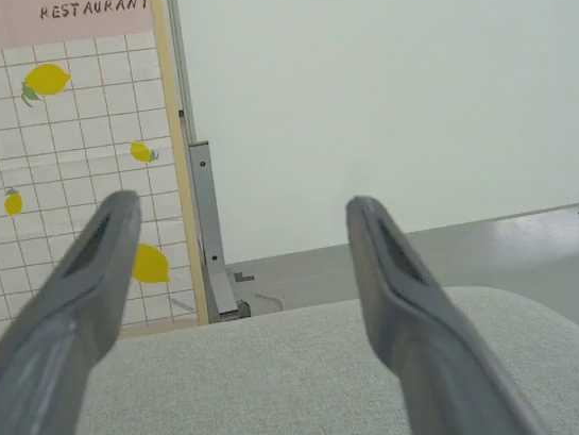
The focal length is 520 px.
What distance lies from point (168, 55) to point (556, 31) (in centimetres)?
86.7

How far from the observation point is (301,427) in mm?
362

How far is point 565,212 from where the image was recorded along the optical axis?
59.29 inches

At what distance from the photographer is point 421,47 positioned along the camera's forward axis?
3.647 ft

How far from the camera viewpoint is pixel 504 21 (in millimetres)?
1137

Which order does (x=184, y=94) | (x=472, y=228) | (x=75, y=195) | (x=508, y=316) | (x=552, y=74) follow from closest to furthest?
(x=508, y=316), (x=75, y=195), (x=184, y=94), (x=552, y=74), (x=472, y=228)

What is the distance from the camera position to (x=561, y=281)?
4.008 feet

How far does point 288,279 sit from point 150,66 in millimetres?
597

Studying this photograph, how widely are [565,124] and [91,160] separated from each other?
1061mm

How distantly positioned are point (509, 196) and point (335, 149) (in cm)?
45.3

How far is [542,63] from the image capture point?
3.917 ft

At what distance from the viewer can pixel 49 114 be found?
814 mm

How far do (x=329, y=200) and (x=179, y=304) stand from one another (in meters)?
0.412

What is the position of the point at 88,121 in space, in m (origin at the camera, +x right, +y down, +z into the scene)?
(-0.335, -0.160, 0.834)

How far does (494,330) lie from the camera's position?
1.578 ft

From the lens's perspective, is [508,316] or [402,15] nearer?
[508,316]

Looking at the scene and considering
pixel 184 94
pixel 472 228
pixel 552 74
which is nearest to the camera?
pixel 184 94

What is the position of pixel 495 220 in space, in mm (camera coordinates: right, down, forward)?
(492, 3, 1330)

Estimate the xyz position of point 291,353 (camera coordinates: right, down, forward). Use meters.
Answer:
(0.001, 0.109, 0.443)

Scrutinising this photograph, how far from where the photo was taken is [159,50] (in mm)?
821

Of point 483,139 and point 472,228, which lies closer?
point 483,139

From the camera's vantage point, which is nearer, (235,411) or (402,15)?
(235,411)

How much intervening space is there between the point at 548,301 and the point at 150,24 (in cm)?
94.3
